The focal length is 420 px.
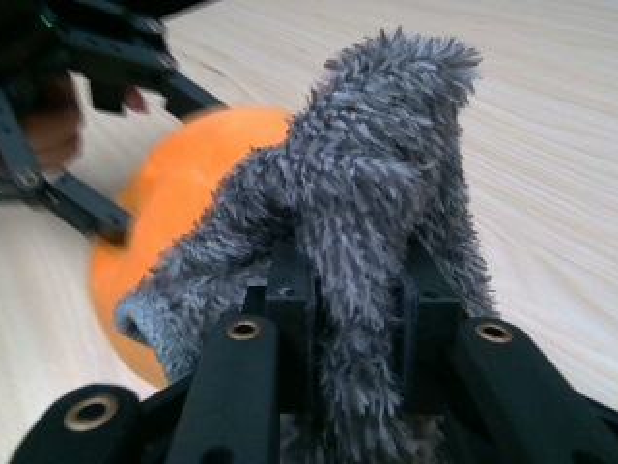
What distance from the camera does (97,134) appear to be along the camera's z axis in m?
0.36

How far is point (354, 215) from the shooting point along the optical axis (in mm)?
79

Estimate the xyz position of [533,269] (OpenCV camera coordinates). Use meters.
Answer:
(0.112, 0.019, 0.210)

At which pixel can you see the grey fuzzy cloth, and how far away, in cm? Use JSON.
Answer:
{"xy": [367, 203], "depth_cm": 7.9}

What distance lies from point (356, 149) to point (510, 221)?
18.5cm

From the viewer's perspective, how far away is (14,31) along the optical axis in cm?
17.5

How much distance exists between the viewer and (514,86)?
12.94 inches

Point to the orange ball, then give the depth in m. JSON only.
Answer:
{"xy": [184, 182], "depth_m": 0.130}

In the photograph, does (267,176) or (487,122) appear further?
(487,122)

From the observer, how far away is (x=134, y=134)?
13.73 inches

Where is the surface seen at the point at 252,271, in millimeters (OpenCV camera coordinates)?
(-13, 9, 93)

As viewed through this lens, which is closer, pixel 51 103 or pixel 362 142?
pixel 362 142

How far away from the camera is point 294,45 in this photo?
17.01 inches

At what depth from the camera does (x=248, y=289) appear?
8.8 centimetres

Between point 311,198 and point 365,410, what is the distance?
0.04 metres

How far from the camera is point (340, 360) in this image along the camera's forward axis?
7.6cm

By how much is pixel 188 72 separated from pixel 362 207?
0.40m

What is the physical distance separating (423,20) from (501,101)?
0.17m

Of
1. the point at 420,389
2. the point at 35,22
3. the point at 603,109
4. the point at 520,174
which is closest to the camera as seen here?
the point at 420,389
